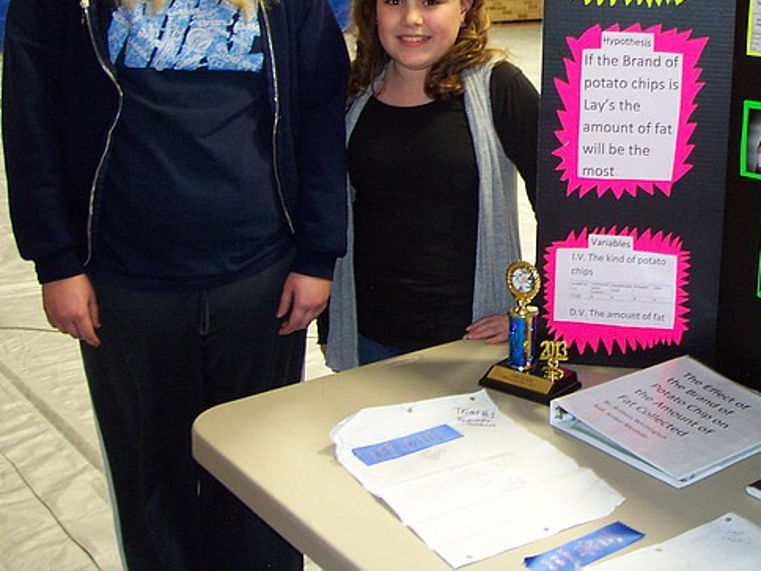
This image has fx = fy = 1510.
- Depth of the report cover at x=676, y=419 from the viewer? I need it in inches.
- 80.3 in
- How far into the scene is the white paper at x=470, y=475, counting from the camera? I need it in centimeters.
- 188.7 cm
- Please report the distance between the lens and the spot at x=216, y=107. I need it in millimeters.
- 2449 mm
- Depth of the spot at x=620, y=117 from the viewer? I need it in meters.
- 2.195 m
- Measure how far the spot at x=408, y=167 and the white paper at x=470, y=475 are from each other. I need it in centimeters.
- 85.0 cm
